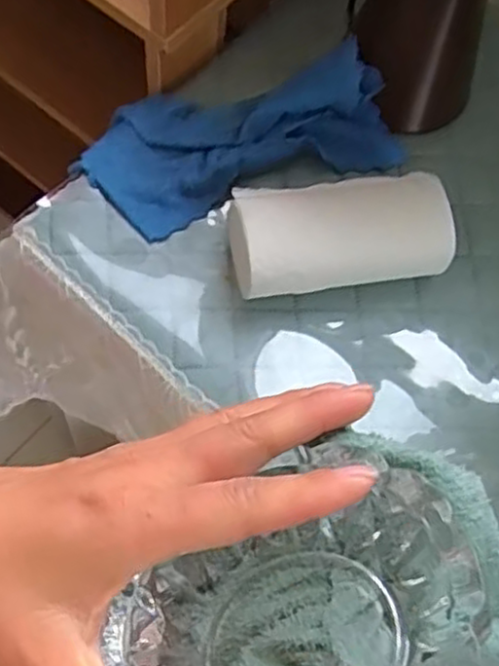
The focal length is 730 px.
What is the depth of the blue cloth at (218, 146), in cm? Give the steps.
Edge pixels: (72, 171), (379, 76)
Physical span ≈ 20.9 cm
Span in pixels = √((379 - 72)² + (171 - 76)²) = 321 px
Depth = focal length · physical span / span in pixels = 730 · 20.9 / 321 = 47.5 cm
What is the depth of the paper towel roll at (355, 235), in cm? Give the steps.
Edge pixels: (229, 248), (455, 225)
Physical span ≈ 13.8 cm
Span in pixels = √((455 - 229)² + (248 - 225)²) = 227 px
Depth = focal length · physical span / span in pixels = 730 · 13.8 / 227 = 44.4 cm
